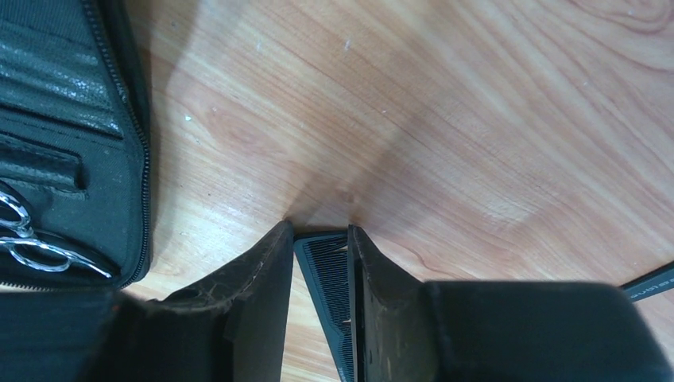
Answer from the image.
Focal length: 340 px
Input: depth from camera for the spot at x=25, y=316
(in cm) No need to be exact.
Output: 3 cm
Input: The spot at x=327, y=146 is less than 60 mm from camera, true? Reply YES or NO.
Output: NO
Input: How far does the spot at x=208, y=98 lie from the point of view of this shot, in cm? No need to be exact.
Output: 11 cm
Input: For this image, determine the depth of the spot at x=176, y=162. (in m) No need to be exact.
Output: 0.13 m
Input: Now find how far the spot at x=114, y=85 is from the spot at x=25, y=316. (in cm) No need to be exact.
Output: 7 cm
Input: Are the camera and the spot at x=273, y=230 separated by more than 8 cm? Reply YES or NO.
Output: YES
